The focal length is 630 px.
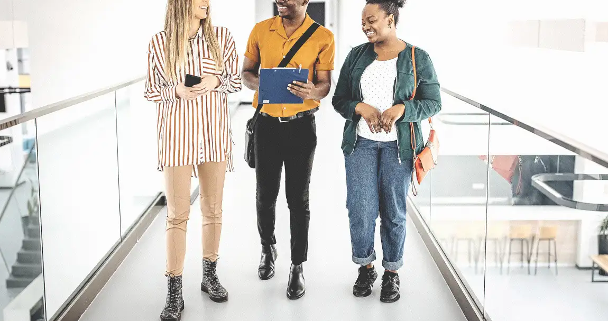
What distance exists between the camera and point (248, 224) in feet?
13.5

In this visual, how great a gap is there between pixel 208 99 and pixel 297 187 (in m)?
0.59

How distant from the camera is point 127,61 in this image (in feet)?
20.1

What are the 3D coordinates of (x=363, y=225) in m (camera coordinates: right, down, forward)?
(0.27, 0.29, 2.83)

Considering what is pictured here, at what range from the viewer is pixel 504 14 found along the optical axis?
15043mm

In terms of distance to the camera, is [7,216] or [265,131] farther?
[7,216]

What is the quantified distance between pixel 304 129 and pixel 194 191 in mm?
2314

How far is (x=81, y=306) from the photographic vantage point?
2786mm

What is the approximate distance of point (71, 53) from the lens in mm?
6192

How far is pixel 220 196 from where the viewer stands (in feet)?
9.33

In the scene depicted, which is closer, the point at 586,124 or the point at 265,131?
the point at 265,131

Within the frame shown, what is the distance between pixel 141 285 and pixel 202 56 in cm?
121

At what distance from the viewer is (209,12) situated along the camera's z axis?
8.58ft

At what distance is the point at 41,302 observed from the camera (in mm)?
2480

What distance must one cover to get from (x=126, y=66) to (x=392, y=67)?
409 centimetres

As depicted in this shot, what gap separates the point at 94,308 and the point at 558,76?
51.4 ft

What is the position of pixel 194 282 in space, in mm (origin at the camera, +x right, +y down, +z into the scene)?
(-538, 602, 3136)

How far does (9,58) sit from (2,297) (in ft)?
75.9

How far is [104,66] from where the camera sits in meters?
6.17

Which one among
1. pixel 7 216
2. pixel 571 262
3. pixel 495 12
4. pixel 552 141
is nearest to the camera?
pixel 552 141

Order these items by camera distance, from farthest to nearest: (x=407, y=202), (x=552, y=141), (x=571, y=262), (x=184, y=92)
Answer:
(x=407, y=202)
(x=571, y=262)
(x=184, y=92)
(x=552, y=141)

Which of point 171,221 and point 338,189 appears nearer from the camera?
point 171,221

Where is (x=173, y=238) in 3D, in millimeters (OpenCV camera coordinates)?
(-551, 329, 2687)
